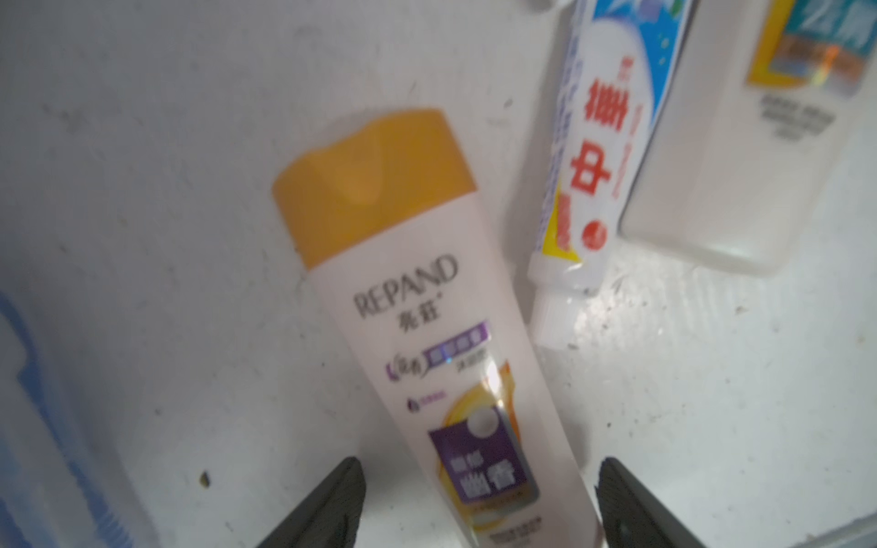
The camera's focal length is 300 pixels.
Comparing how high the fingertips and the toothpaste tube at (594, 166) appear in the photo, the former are lower.
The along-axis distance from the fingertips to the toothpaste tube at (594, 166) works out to 0.014 m.
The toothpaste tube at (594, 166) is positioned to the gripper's right.
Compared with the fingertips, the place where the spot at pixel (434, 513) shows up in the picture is lower.
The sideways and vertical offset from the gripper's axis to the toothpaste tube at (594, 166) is 0.029 m to the right and 0.081 m up.
